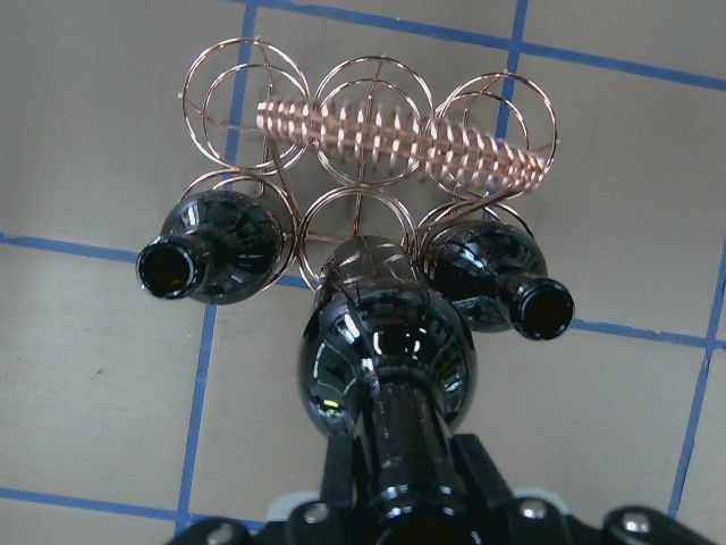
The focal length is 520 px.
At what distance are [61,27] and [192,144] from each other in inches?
5.85

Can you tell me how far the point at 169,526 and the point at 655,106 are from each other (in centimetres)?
60.5

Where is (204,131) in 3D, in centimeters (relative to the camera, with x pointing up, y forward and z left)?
(12.2, 46.4, 14.6)

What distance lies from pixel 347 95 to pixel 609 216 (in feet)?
0.878

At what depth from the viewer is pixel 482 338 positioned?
1.633ft

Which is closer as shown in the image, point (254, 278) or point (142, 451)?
point (254, 278)

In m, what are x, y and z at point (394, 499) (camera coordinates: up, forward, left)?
(-0.052, 0.118, -0.005)

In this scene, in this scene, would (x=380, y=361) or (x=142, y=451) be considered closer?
(x=380, y=361)

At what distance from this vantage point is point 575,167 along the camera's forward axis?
19.12 inches

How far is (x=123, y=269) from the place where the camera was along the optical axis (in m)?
0.477

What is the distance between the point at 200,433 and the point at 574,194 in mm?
416

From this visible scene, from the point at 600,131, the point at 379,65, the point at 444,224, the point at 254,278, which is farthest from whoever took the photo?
the point at 600,131

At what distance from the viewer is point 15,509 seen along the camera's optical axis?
1.619 feet

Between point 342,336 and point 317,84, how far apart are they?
1.080 ft

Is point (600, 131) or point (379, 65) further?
point (600, 131)

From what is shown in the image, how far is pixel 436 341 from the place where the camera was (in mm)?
197

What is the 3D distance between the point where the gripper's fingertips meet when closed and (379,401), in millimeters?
21

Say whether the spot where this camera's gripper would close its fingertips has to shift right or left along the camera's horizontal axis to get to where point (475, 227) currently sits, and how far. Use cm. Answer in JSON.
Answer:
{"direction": "right", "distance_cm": 5.7}

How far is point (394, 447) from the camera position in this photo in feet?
0.446

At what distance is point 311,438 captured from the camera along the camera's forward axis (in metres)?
0.500

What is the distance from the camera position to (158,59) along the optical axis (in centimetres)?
46.0

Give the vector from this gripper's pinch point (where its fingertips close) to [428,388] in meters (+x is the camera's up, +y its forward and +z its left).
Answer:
(0.020, 0.015, -0.009)

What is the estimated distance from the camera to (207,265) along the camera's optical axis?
0.776 feet

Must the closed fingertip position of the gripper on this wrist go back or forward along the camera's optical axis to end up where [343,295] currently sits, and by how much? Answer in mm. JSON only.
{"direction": "forward", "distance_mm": 61}

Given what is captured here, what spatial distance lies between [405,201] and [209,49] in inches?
8.42

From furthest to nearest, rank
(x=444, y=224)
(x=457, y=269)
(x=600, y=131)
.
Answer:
(x=600, y=131)
(x=444, y=224)
(x=457, y=269)

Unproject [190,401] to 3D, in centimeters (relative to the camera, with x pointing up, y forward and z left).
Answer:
(-12.4, 49.1, 16.8)
